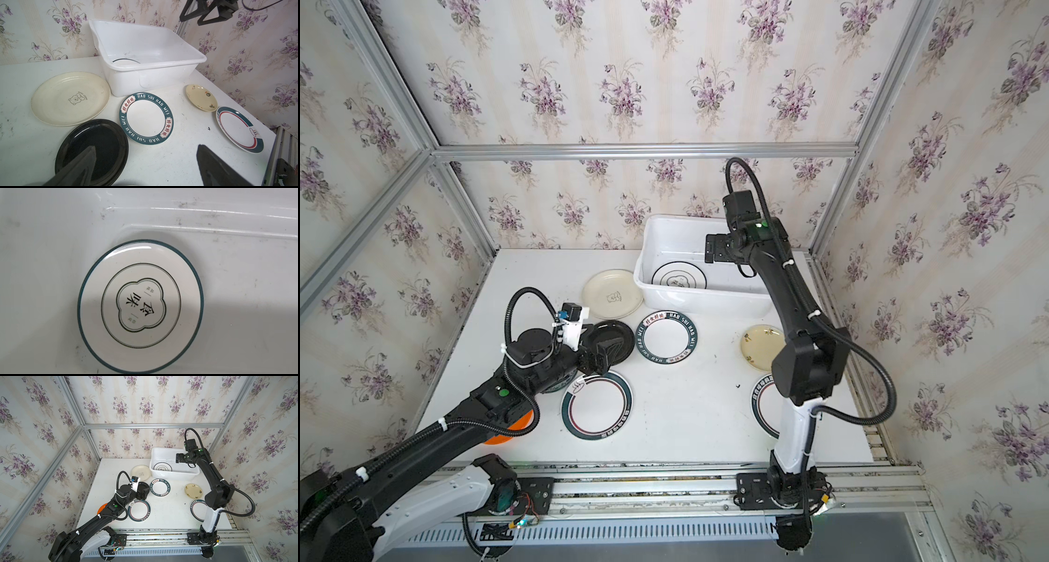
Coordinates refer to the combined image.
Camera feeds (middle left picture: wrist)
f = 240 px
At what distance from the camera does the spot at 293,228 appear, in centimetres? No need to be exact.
Roughly 33 cm from the viewpoint.
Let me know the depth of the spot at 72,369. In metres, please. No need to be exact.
Around 0.38 m.
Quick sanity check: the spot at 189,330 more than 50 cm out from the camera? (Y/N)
N.
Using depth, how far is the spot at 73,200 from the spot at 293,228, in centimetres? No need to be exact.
Around 32 cm.
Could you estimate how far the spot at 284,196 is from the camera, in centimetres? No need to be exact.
Close to 31 cm.
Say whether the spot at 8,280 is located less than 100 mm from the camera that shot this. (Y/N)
N.
